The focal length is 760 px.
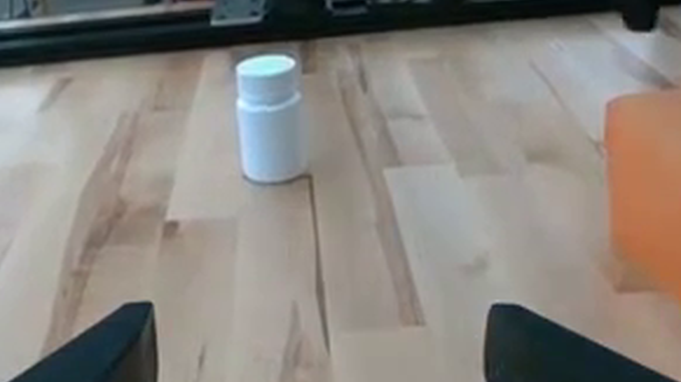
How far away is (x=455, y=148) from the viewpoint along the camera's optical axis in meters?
0.47

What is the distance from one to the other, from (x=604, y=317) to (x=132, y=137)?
324mm

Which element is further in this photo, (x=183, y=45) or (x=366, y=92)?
(x=183, y=45)

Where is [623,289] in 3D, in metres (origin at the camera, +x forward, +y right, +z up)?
(0.352, 0.124, -0.044)

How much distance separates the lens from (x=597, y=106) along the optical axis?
1.664ft

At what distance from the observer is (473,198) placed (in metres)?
0.42

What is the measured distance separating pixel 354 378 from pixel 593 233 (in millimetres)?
149

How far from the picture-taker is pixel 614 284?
1.164 feet

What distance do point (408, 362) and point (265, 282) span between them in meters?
0.09

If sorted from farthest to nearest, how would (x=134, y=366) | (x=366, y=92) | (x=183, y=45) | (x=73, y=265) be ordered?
(x=183, y=45), (x=366, y=92), (x=73, y=265), (x=134, y=366)

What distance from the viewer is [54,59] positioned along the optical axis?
666 mm

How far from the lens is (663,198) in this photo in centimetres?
33.5

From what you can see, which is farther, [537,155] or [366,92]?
[366,92]

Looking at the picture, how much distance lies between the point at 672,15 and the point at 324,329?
47.5 centimetres

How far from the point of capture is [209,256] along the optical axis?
1.280 ft

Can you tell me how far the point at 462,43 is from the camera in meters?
0.62

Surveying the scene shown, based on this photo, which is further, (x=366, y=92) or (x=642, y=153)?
(x=366, y=92)

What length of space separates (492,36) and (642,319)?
0.35 m

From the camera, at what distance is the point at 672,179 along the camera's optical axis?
32.5 cm

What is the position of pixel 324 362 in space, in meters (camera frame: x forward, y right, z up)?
(0.324, -0.008, -0.073)

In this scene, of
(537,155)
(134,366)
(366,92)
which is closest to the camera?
(134,366)

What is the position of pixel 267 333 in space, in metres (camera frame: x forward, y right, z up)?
(0.339, -0.034, -0.064)

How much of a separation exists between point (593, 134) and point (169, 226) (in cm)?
25.6
